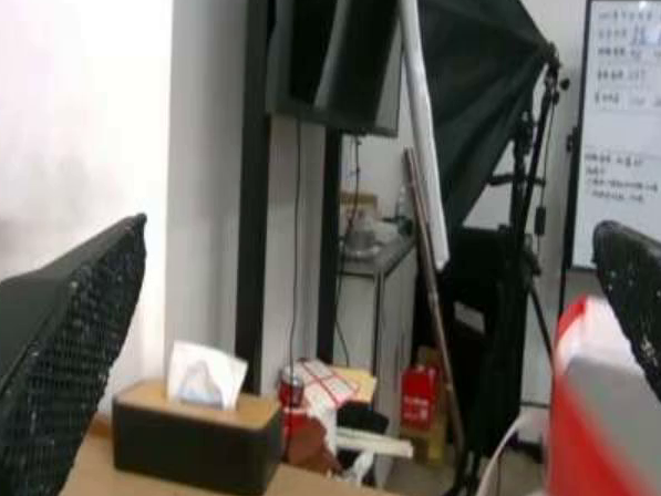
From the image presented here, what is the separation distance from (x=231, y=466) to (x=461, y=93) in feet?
2.75

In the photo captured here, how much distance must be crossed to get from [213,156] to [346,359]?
1046 millimetres

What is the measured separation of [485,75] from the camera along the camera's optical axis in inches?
49.72

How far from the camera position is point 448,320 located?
2.79 m

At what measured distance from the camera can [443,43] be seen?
121.9 cm

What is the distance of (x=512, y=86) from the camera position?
50.73 inches

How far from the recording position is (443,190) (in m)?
1.25

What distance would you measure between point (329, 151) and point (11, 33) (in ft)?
2.48

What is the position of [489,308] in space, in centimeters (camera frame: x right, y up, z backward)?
(73.9, -20.5, -251.6)

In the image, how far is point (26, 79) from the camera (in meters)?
0.90

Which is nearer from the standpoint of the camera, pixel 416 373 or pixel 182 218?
pixel 182 218

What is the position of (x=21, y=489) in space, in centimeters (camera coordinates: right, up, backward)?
(-4.5, -2.6, -7.9)

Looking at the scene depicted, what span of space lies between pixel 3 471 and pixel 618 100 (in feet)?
8.28

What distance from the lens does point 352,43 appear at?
101.3 cm

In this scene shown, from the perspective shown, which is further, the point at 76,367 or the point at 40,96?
the point at 40,96

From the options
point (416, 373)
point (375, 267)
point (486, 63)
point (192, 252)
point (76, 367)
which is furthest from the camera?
point (416, 373)

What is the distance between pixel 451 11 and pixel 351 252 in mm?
827

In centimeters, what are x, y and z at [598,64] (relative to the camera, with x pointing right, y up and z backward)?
(112.3, 57.9, -222.3)

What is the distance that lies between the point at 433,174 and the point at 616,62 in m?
1.45

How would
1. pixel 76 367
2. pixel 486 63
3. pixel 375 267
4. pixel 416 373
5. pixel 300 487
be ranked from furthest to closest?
pixel 416 373
pixel 375 267
pixel 486 63
pixel 300 487
pixel 76 367

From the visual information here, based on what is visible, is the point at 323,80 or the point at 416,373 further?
the point at 416,373

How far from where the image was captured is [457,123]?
125.5 centimetres

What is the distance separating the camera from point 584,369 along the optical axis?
314mm
